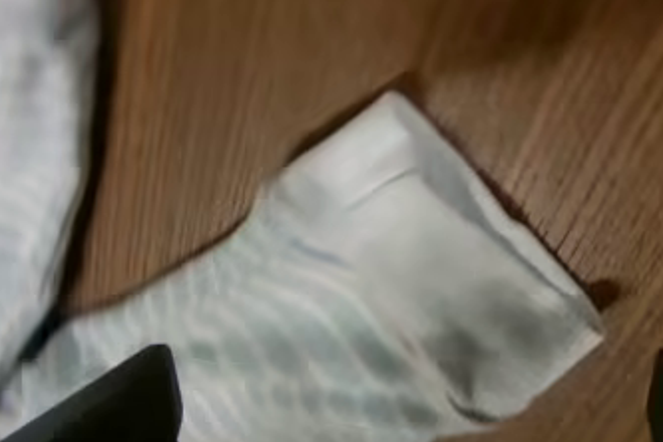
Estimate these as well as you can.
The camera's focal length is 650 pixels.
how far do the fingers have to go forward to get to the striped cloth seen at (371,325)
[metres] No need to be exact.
0.06 metres

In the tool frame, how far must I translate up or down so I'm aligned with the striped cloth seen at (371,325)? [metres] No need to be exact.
down: 0.04 metres

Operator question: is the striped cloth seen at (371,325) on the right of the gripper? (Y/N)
N

